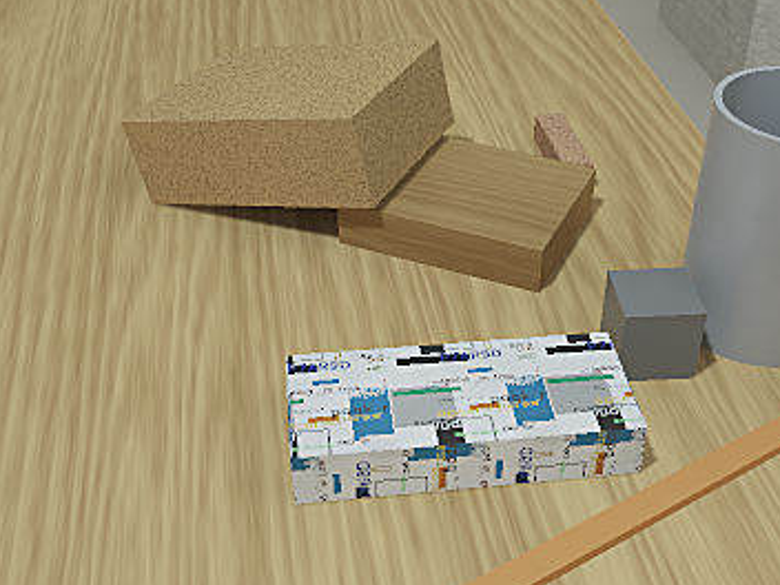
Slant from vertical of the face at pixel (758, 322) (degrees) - 0 degrees
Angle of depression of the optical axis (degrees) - 35 degrees
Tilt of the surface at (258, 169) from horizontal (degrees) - 90 degrees
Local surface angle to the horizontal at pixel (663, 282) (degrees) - 0 degrees
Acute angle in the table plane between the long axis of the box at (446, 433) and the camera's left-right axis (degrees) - 6 degrees
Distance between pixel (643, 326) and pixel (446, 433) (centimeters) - 10 centimetres
